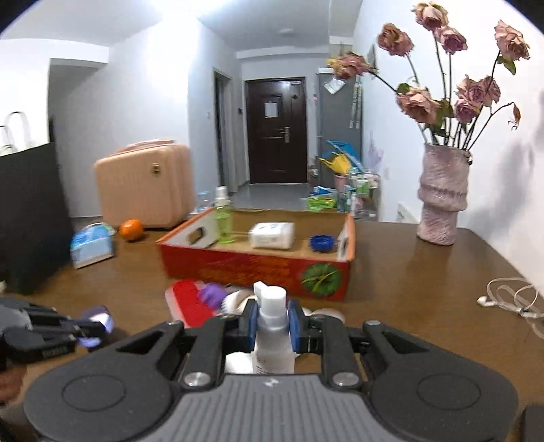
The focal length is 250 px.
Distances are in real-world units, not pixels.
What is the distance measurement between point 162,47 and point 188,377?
3.506 m

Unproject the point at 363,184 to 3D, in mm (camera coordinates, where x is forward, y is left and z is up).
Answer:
(1909, -729, 472)

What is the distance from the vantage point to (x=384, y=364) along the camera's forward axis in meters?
0.066

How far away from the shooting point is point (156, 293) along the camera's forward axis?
402mm

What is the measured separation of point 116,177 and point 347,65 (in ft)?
2.166

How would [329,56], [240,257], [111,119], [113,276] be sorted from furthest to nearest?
[329,56], [111,119], [113,276], [240,257]

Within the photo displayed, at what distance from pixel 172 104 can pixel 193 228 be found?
108.15 inches

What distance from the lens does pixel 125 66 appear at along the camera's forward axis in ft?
7.584

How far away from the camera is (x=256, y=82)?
4187mm

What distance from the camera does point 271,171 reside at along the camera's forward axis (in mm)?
4873

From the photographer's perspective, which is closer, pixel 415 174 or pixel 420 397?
pixel 420 397

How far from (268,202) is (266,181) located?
4.589ft

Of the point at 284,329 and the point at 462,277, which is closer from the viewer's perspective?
the point at 284,329

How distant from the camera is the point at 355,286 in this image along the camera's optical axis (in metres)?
0.403

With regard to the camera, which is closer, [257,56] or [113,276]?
[113,276]

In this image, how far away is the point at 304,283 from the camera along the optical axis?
0.367 m

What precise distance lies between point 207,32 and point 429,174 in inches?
147.09

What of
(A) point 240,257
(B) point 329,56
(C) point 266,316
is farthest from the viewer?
(B) point 329,56

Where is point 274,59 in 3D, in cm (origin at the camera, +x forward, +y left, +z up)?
(389.8, -2.9, 350.6)

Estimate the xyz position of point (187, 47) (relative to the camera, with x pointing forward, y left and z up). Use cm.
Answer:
(220.9, 100.7, 232.5)

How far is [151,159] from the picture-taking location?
591 mm

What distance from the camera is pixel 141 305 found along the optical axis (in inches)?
14.55
